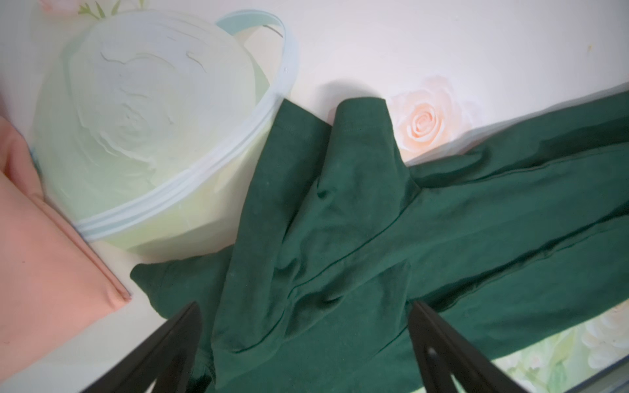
how far till the fingertips are even with the green cloth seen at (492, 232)
Use centimeters. Just the number. Answer: 13.5
is the green cloth left of the jaws Answer: No
